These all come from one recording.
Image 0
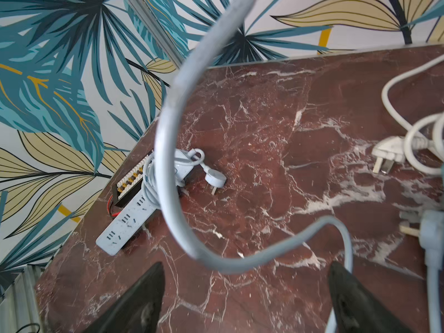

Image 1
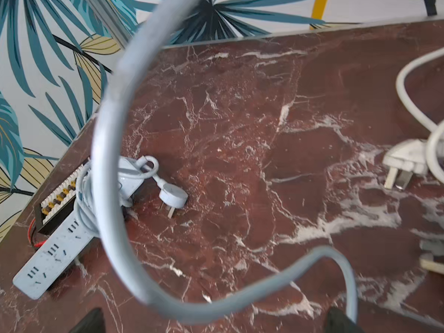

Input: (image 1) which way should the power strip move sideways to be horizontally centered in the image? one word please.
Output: right
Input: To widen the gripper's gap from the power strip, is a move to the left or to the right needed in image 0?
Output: right
